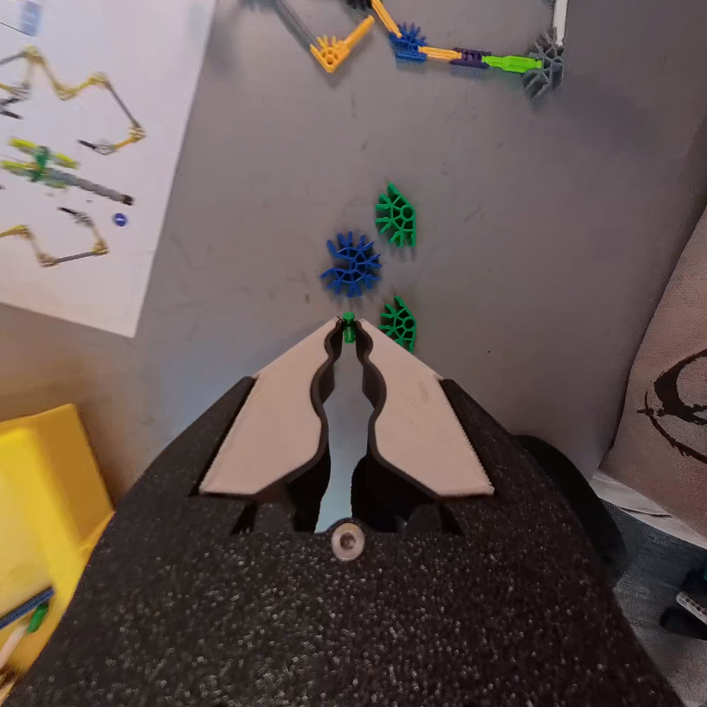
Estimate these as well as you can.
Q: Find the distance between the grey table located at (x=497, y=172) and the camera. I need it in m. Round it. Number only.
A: 0.19
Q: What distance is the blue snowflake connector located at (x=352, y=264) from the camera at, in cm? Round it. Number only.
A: 18
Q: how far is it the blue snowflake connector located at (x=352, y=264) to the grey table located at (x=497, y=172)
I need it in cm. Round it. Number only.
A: 11
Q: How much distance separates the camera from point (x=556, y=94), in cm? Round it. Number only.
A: 18
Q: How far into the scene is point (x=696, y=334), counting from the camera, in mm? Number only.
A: 185
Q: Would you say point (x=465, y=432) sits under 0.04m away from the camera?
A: no
